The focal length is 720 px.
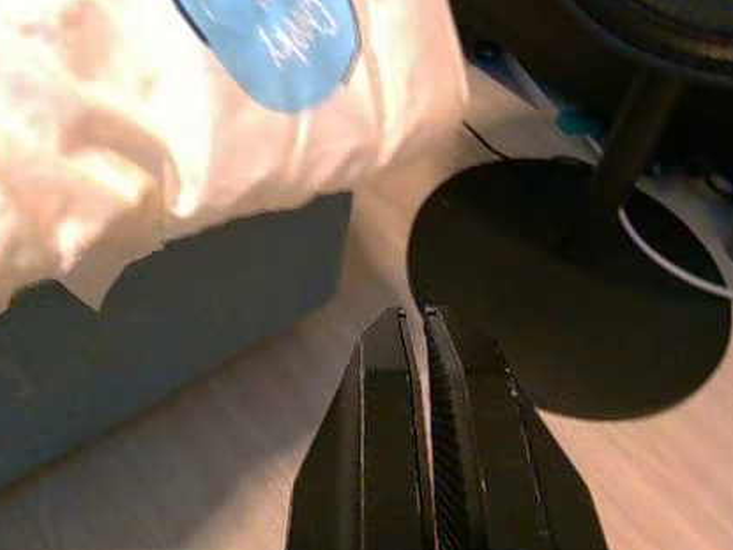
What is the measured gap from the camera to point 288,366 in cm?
66.4

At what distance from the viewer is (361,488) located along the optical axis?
73 mm

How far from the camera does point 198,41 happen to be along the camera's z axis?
240 mm

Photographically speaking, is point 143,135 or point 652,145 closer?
point 143,135

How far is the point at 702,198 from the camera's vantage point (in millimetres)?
852

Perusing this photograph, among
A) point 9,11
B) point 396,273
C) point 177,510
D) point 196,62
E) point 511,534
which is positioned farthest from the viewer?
point 396,273

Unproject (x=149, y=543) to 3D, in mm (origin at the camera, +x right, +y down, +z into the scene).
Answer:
(-166, 205, 553)

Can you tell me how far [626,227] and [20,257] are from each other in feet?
2.286

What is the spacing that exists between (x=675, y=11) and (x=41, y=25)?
392 millimetres

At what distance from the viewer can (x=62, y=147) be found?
21.0 cm

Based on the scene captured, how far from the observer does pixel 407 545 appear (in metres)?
0.067

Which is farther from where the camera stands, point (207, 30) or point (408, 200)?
point (408, 200)

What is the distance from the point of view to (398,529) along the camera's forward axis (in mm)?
68

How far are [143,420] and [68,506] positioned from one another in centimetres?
8.8

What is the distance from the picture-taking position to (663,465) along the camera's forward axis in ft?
2.132

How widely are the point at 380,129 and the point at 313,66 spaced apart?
4.2 centimetres

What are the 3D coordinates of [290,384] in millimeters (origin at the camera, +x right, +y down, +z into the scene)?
(-69, 98, 652)

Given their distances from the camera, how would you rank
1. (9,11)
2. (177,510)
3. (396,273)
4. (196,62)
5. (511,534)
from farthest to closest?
(396,273) → (177,510) → (196,62) → (9,11) → (511,534)

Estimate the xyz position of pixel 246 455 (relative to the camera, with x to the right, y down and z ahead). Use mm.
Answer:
(-101, 150, 606)

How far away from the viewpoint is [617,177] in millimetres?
658

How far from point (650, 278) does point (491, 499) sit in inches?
29.17

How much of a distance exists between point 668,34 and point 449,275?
339 mm

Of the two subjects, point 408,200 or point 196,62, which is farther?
point 408,200
